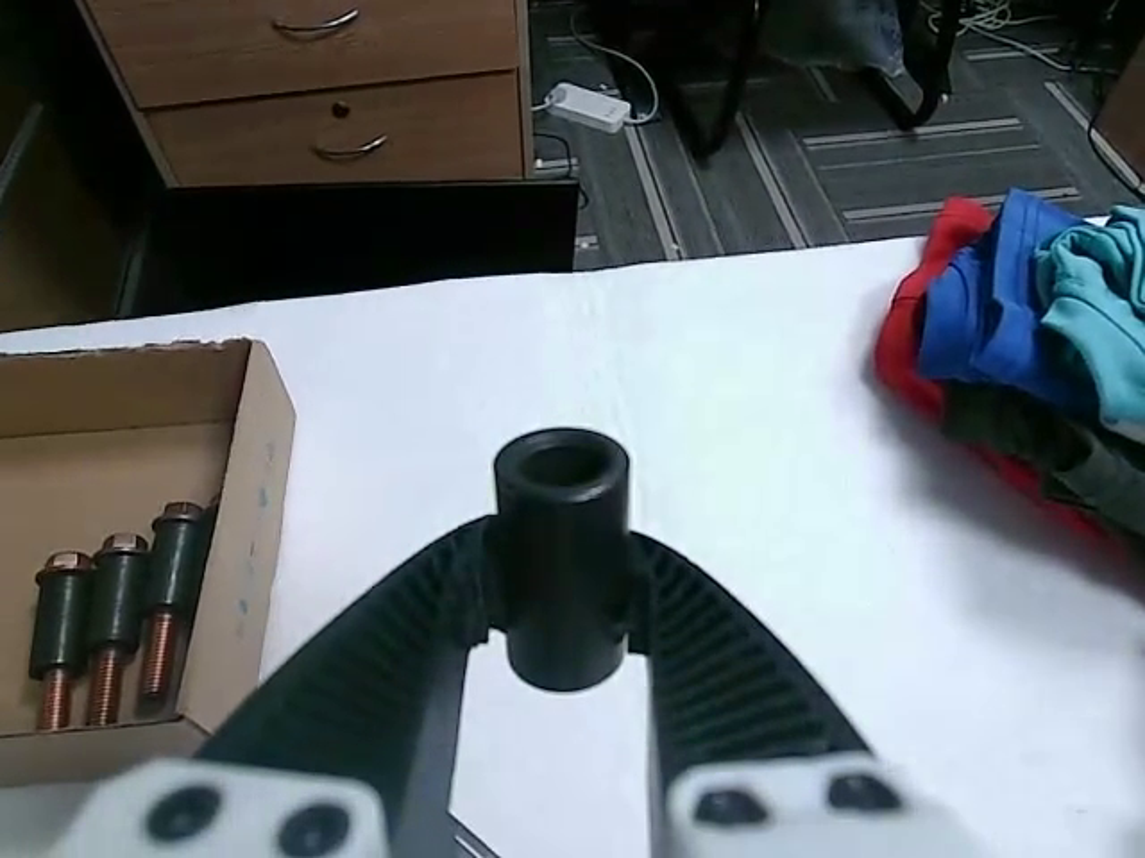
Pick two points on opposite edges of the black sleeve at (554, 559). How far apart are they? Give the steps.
Real size ≈ 2.2 cm
Opposite edges: (492, 563), (631, 556)
Size in the image = √((631 − 492)² + (563 − 556)²) = 139 px
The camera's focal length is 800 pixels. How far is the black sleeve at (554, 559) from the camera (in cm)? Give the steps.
Distance from the camera = focal length × real size ÷ size in the image = 800 × 2.2 ÷ 139 = 12.7 cm
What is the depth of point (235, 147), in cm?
116.7
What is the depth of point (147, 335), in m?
0.40
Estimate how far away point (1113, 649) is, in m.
0.30
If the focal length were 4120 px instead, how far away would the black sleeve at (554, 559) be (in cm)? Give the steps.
Distance from the camera = focal length × real size ÷ size in the image = 4120 × 2.2 ÷ 139 = 65.2 cm
